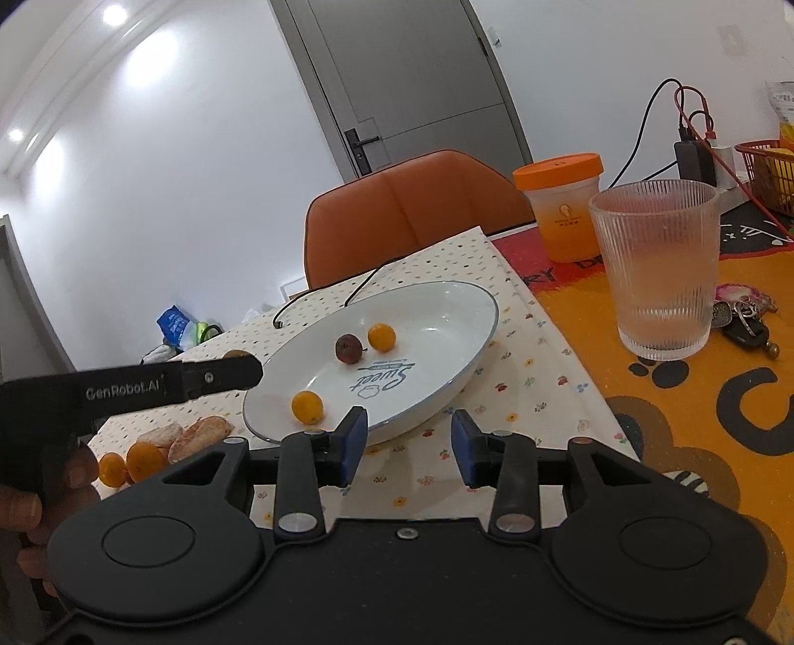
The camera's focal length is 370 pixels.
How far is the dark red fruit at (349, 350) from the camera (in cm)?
33.3
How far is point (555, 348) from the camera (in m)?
0.243
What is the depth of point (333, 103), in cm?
148.2
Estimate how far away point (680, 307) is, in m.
0.172
